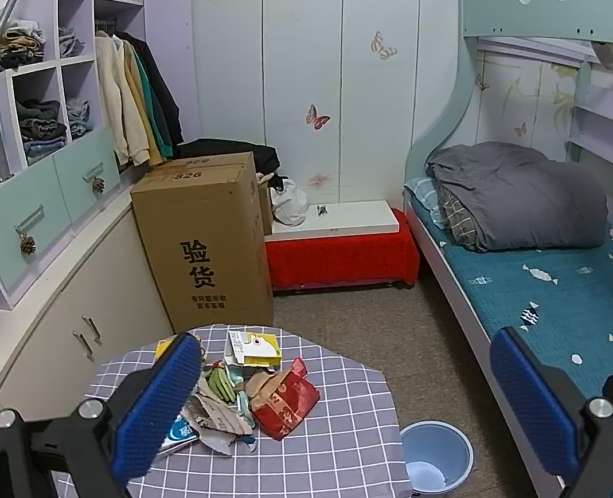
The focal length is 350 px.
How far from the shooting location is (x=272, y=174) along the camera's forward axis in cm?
172.4

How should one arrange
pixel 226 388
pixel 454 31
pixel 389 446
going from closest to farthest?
pixel 389 446 → pixel 226 388 → pixel 454 31

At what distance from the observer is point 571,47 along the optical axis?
1.168m

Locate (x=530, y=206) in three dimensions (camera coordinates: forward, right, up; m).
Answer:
(1.284, 0.953, 0.178)

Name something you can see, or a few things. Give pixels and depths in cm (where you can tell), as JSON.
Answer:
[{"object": "cardboard box", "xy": [208, 245], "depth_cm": 130.1}, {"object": "red packet", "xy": [282, 403], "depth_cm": 51.9}, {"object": "trash", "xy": [249, 394]}, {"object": "table", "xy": [282, 481], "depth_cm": 43.9}]

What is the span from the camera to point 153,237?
1275 millimetres

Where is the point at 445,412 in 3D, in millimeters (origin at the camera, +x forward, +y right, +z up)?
(1204, 530, -653)

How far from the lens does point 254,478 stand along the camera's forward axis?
0.444 m

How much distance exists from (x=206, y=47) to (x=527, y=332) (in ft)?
6.185

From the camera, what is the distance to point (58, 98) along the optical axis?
2.875 ft

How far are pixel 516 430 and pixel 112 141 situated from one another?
1.703 m

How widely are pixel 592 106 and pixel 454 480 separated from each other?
2.140 meters

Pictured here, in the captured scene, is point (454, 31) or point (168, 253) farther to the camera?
point (454, 31)

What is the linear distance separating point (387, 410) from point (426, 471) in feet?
2.331

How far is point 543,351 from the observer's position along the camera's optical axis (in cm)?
89.0

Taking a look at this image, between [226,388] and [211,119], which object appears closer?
[226,388]

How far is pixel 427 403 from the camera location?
125.9 centimetres

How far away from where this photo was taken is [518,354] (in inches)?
3.38
